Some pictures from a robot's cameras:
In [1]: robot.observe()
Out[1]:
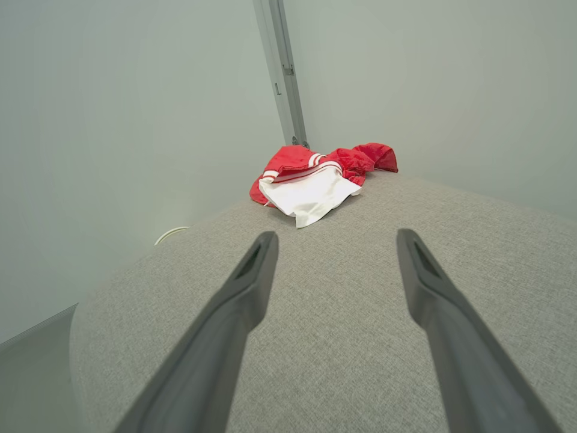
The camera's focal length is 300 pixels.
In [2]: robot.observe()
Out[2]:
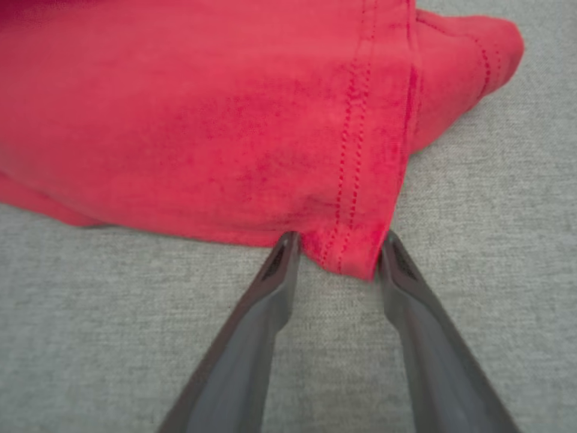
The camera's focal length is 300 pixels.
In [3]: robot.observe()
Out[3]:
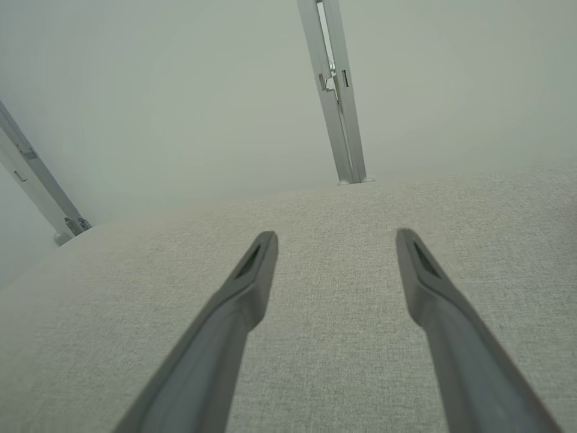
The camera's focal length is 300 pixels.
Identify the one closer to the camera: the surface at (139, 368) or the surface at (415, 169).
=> That would be the surface at (139, 368).
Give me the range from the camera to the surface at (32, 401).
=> Around 28.2 cm.
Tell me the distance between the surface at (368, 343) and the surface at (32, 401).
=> They're about 30.5 cm apart.
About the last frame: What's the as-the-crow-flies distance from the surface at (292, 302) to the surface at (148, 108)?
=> roughly 77.9 cm
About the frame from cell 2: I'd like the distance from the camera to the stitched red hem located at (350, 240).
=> I'd estimate 9.6 cm.
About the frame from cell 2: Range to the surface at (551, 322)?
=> About 8.2 cm from the camera.
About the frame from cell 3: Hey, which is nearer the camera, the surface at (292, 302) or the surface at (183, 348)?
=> The nearer one is the surface at (183, 348).
